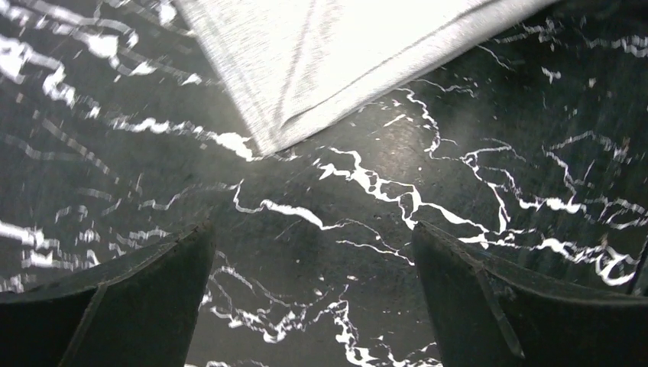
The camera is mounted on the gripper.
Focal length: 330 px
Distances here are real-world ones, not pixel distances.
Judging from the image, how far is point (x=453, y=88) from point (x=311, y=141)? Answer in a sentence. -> distance from point (x=453, y=88) to point (x=311, y=141) is roughly 11.4 centimeters
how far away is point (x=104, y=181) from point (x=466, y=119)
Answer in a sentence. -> A string stretched from point (x=466, y=119) to point (x=104, y=181) would measure 27.0 centimeters.
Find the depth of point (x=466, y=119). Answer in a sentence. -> Seen from the camera, point (x=466, y=119) lies at a depth of 25.0 centimeters.
